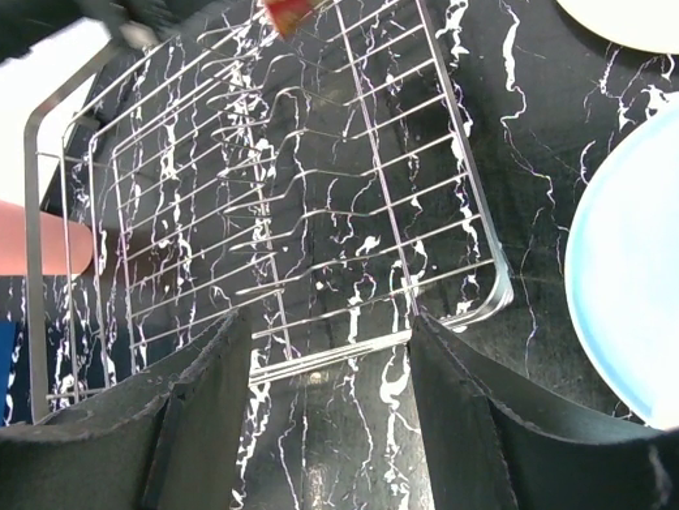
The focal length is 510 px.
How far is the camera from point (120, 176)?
1.923ft

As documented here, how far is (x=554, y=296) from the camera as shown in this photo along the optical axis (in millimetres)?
317

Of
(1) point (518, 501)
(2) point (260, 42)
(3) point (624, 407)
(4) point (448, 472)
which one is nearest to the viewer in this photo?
(1) point (518, 501)

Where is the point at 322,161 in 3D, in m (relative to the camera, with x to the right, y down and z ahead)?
(-0.014, -0.079, 0.430)

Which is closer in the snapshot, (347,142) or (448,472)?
(448,472)

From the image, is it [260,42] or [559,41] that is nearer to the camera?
[559,41]

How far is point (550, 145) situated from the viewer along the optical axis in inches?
13.04

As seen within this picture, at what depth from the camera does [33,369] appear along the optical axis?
430mm

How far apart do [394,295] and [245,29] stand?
314mm

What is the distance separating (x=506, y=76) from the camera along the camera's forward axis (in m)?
0.354

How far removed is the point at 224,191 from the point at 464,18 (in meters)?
0.257

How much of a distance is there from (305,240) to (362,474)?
0.187m

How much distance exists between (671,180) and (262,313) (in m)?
0.311

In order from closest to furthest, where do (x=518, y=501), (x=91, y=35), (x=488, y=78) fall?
1. (x=518, y=501)
2. (x=488, y=78)
3. (x=91, y=35)

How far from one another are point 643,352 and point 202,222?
38.3 cm

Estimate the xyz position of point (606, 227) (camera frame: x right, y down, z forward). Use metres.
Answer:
(0.156, -0.016, 0.299)

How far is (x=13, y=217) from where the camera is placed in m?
0.515

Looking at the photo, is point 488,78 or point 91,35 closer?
point 488,78

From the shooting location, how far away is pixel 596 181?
30.4 centimetres

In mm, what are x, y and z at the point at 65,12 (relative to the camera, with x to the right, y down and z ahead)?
(-115, -102, 211)

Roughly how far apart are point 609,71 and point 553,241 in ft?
0.366

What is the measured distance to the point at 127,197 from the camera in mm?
574

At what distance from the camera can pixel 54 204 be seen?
2.165 feet
